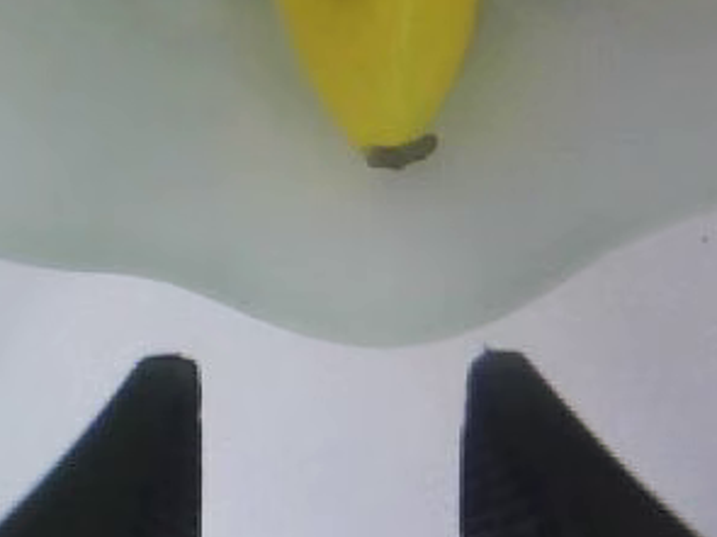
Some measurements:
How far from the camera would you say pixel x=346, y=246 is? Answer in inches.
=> Roughly 9.3 inches from the viewpoint.
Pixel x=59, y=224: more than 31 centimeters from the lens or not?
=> No.
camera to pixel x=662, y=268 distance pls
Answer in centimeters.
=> Maybe 23.7 centimeters.
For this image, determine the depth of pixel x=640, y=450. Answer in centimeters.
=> Its depth is about 24.7 centimeters.
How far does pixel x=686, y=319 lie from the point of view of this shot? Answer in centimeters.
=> Estimated at 24.0 centimeters.
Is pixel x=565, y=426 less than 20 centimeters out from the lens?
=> Yes.
